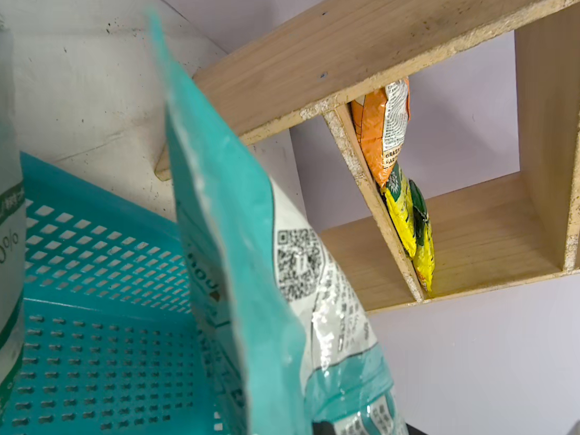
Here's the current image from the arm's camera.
**Please tell me the depth of the surface at (41, 349) as seen from the camera.
A) 25.8 cm B) 17.7 cm**
A

**Determine the distance from the surface at (41, 349) to the surface at (538, 61).
A) 29.2 cm B) 181.3 cm C) 53.7 cm D) 98.7 cm**
C

**From where this photo was taken, how far away is the surface at (579, 102)?
A) 30.8 cm B) 18.7 cm**
A

**Which is farther out, the surface at (290, 75) or the surface at (463, 370)?
A) the surface at (290, 75) B) the surface at (463, 370)**
B

**Does the surface at (577, 366) lie farther from the camera than the surface at (538, 61)?
A) Yes B) No**
A

